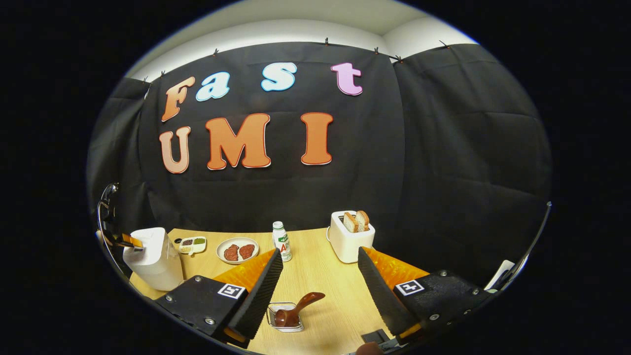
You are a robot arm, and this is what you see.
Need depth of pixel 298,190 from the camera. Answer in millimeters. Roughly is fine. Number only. 815
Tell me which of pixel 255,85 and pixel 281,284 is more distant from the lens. pixel 255,85
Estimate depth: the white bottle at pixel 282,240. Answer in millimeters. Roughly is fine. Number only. 506
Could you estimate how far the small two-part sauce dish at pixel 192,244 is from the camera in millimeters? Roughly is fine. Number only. 548
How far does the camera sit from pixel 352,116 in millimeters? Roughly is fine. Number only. 760
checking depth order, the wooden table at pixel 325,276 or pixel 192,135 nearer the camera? wooden table at pixel 325,276
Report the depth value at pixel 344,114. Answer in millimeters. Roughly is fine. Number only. 751
